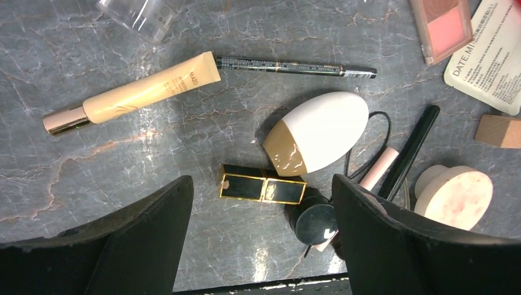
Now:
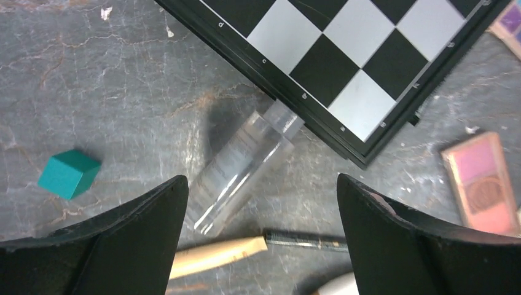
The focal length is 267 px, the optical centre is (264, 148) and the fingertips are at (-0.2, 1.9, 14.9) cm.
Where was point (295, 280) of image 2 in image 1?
[256, 116]
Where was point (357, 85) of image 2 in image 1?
out of view
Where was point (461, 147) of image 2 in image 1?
out of view
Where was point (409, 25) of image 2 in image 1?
out of view
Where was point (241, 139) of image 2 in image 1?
out of view
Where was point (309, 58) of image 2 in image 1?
out of view
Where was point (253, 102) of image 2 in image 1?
out of view
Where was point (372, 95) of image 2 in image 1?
out of view
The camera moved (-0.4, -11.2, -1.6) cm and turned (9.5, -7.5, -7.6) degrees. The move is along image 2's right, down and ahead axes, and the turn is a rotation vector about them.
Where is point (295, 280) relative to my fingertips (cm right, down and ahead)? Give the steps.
In image 1: (256, 116)
Lens distortion: small
With the camera's turn undone = (256, 116) rotated by (-9.5, 7.5, 7.6) degrees = (292, 162)
Parallax in y = 162 - 280 = -118 px
Pixels from centre = 162 - 148 = 14 px
Depth = (focal length × move down - pixels from centre × move ahead) / parallax = (267 × (-11.2) - 14 × (-1.6)) / (-118) = (-2990.4 - (-22.4)) / (-118) = -2968 / (-118) = 25.2 cm
Right of the camera = (x - centre x) × depth / focal length = (295 - 264) × 25.2 / 267 = 2.9 cm
Down from the camera = (y - centre y) × depth / focal length = (280 - 148) × 25.2 / 267 = 12.5 cm
Offset = (right, down, depth) - fingertips = (2.9, 12.5, 25.2) - (-0.2, 1.9, 14.9) = (3.1, 10.6, 10.3) cm
Between the fingers? no
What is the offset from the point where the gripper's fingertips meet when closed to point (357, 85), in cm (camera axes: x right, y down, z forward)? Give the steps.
In image 1: out of view, so can't triangulate
Depth ≈ 18.1 cm
Right of the camera = (x - centre x) × depth / focal length = (357 - 264) × 18.1 / 267 = 6.3 cm
Down from the camera = (y - centre y) × depth / focal length = (85 - 148) × 18.1 / 267 = -4.3 cm
Offset = (right, down, depth) - fingertips = (6.3, -4.3, 18.1) - (-0.2, 1.9, 14.9) = (6.5, -6.2, 3.2) cm
Between the fingers? no
